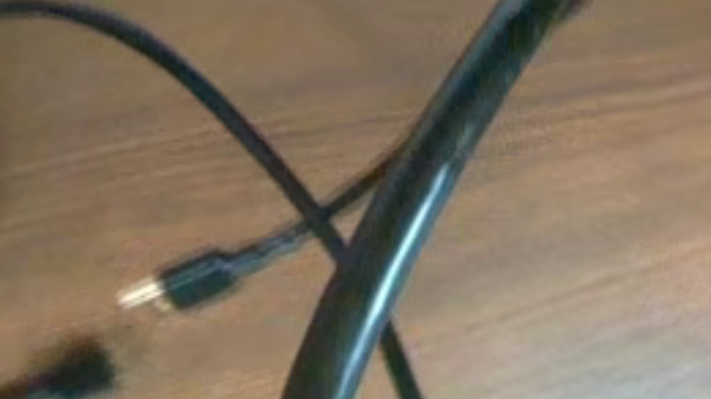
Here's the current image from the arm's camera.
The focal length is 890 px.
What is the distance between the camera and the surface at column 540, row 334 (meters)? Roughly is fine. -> 0.38m
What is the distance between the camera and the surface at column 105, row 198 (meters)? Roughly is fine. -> 0.32m
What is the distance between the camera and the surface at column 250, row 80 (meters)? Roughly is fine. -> 0.36m
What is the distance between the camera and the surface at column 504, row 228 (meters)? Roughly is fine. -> 0.39m
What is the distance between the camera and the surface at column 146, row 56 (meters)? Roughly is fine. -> 0.34m
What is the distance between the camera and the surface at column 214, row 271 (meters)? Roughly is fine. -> 0.33m
